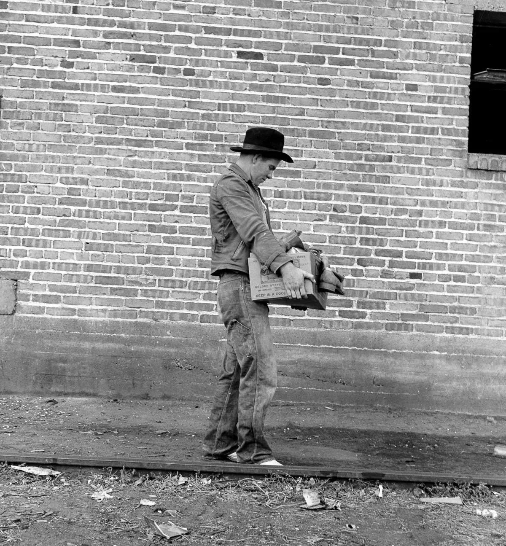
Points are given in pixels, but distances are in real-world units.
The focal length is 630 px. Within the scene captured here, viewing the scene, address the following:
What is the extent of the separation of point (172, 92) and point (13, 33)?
1592mm

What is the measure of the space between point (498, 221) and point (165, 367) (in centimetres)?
352

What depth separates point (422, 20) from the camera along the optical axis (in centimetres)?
612

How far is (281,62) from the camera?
6.09 meters

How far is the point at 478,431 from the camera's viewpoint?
5656 mm

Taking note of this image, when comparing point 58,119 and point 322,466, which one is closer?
point 322,466

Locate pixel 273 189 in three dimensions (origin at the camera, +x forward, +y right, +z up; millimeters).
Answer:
(6141, 194, 808)

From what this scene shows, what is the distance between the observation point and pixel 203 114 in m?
6.09

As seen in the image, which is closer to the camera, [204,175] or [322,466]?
[322,466]

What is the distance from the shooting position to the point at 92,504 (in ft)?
11.8

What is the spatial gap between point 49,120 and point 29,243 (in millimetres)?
1195

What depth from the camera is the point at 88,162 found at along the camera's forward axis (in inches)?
240

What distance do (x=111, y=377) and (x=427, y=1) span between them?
471 centimetres

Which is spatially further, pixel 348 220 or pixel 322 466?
pixel 348 220

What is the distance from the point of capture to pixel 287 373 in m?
6.05

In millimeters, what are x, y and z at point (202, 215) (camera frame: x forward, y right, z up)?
(6125, -487, 558)

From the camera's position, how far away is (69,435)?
4.91 meters

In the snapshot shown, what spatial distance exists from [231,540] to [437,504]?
1377mm

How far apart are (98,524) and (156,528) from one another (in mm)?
328

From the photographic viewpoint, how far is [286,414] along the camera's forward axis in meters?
5.81

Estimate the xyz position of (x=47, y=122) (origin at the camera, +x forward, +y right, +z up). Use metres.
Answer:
(6.07, -1.96, 1.44)
